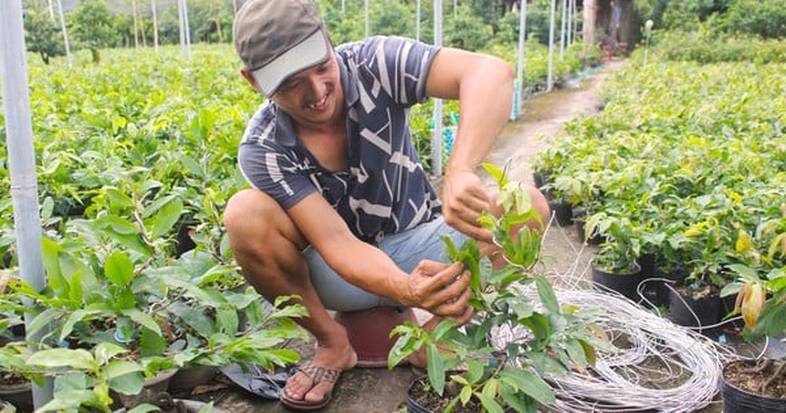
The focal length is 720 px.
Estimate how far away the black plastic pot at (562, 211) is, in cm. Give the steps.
Endpoints: (561, 200), (561, 226)
Actual size: about 16.0 cm
Size in the image = 226 - 200 = 26 px
Distance from the camera = focal length * actual size / size in the image = 720 * 16.0 / 26 = 443.1 cm
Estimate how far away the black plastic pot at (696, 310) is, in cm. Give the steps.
Endpoints: (668, 306), (723, 316)
Actual size: about 21.4 cm
Size in the image = sqrt((723 - 668)^2 + (316 - 306)^2) = 56 px
Distance from the camera = focal length * actual size / size in the image = 720 * 21.4 / 56 = 275.1 cm
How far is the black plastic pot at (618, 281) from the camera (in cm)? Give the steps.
Endpoints: (591, 274), (640, 280)
Actual size: about 21.3 cm
Size in the image = sqrt((640 - 591)^2 + (280 - 274)^2) = 49 px
Distance from the camera = focal length * actual size / size in the image = 720 * 21.3 / 49 = 313.0 cm
